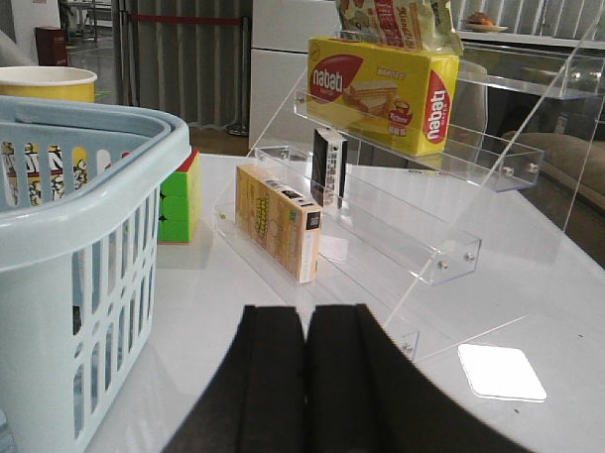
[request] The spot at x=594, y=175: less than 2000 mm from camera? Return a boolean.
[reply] true
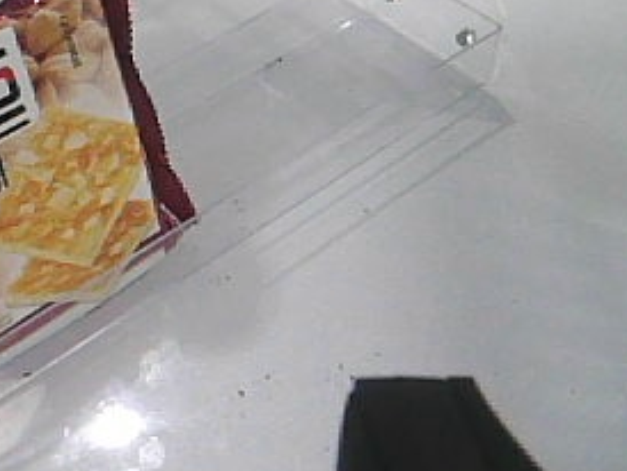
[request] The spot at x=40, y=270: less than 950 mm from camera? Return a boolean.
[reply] true
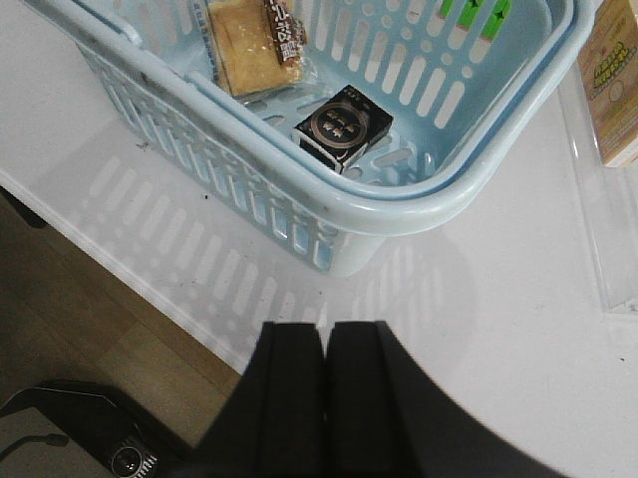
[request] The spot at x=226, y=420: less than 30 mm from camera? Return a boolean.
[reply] false
